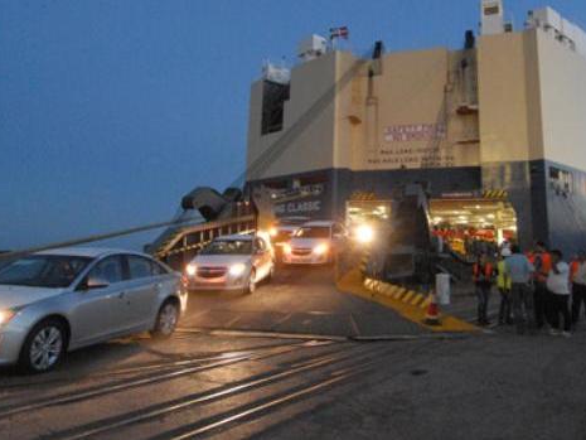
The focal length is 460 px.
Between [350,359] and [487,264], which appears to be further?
[487,264]

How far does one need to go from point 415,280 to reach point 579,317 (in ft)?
15.8

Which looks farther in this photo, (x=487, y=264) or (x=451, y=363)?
(x=487, y=264)

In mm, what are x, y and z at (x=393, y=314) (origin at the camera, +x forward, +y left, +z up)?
(9451, -2099, -1962)

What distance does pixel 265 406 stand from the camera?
4.11 meters

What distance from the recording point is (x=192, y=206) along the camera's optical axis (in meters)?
19.6

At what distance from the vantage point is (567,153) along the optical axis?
26.7m

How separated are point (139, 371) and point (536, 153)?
25.6 m

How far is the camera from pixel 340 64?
30.3m

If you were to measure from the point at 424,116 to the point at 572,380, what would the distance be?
2574 centimetres

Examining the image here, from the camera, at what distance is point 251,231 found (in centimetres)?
2018

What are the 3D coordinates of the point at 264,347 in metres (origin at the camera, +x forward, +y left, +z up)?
(6.79, 0.42, -1.87)

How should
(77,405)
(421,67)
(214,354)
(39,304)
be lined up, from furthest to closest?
1. (421,67)
2. (214,354)
3. (39,304)
4. (77,405)

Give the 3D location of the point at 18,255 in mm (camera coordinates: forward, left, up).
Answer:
(8681, 4992, -642)

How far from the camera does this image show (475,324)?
28.9 ft

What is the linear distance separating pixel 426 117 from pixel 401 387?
26.4m

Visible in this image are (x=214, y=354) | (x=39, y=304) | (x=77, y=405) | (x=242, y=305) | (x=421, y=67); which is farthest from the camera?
(x=421, y=67)

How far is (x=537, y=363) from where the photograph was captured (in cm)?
573

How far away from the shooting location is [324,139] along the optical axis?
97.1 feet

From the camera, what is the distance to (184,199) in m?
19.7

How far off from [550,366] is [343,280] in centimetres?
896

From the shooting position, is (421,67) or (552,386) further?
(421,67)

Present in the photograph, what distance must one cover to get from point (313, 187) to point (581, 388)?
84.3ft
